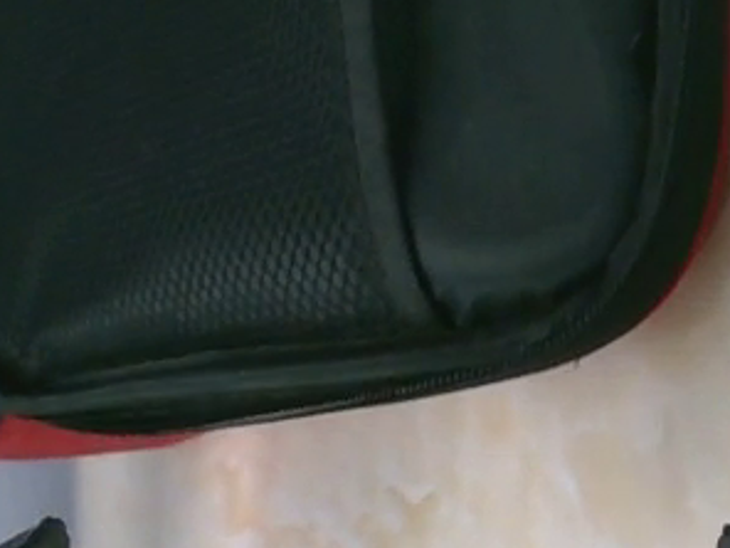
whether the point at (x=455, y=531) is farther from the viewer than the point at (x=578, y=134)
(1) Yes (2) No
-> 1
whether the point at (x=183, y=144) is farther from the viewer than the point at (x=413, y=8)
(1) Yes (2) No
-> 1
The point at (x=240, y=107) closer than 40 cm to the lens?
(1) Yes (2) No
-> 1
